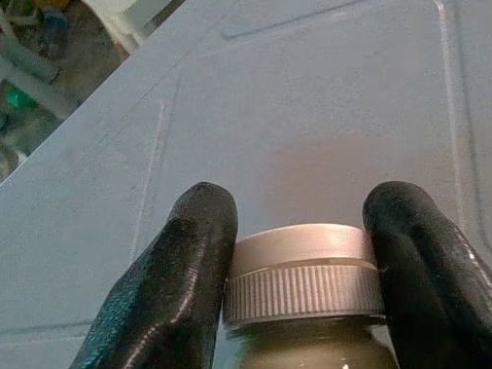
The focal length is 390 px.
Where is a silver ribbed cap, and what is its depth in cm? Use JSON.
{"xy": [308, 270], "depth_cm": 7.6}
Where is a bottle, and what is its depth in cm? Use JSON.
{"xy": [303, 304], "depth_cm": 7.3}
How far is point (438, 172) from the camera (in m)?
0.12
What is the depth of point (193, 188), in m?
0.09
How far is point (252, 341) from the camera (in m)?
0.07
